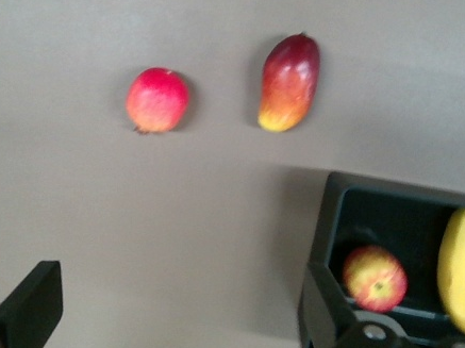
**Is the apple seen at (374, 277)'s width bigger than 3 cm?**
Yes

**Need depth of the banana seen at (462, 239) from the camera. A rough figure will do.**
52 cm

